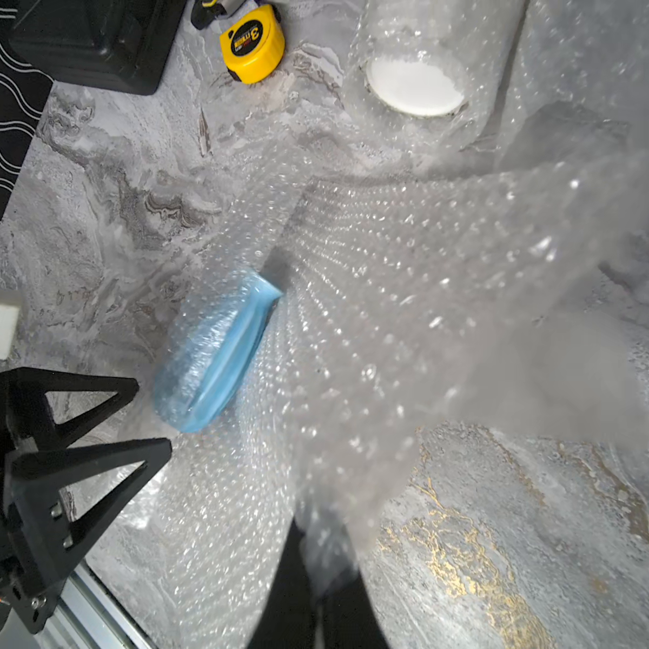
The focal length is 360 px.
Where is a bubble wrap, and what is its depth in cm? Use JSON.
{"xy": [458, 37], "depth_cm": 20.4}
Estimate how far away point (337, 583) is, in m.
0.067
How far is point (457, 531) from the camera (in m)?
0.239
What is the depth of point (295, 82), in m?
0.335
